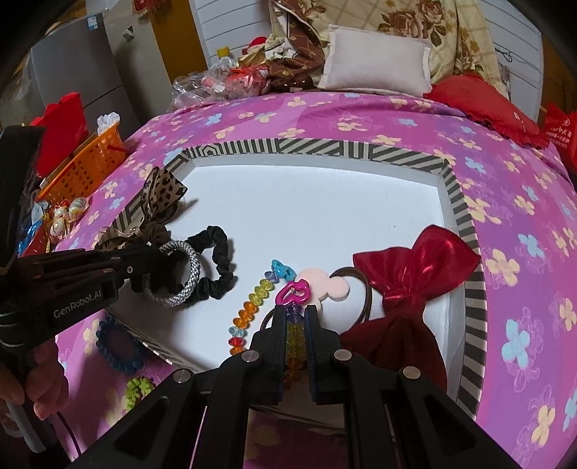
Operator: Between the claim that the pink heart charm is further left than the red satin bow and the claim that the red satin bow is further left than the pink heart charm, which is mistaken, the first claim or the second claim?
Robot: The second claim
Operator: Sliding the camera sideways to get the red satin bow out of the shot quickest, which way should it move, right or left?
Robot: Left
